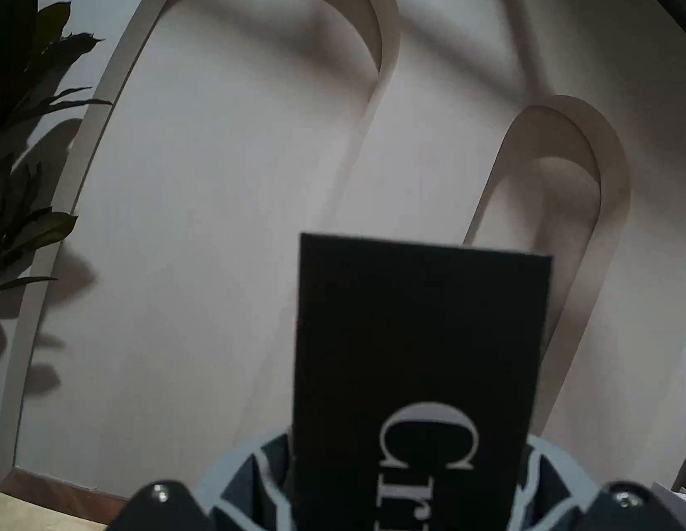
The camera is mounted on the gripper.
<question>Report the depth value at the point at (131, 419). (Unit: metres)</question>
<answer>About 1.447m.</answer>
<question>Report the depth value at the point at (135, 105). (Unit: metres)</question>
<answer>About 1.374m.</answer>
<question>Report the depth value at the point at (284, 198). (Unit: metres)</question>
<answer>About 1.511m.</answer>
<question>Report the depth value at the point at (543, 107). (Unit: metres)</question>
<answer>About 1.734m.</answer>
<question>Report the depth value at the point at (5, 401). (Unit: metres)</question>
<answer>About 1.188m.</answer>
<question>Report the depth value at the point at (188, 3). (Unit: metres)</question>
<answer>About 1.375m.</answer>
